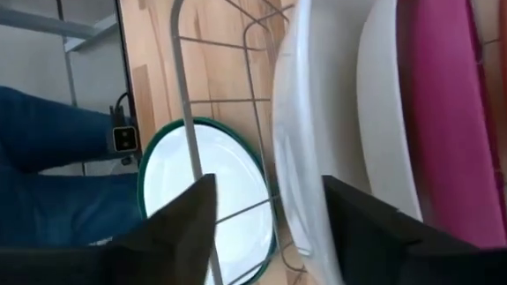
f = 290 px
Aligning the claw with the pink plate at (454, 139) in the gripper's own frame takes 8.0 cm right and 1.3 cm up.
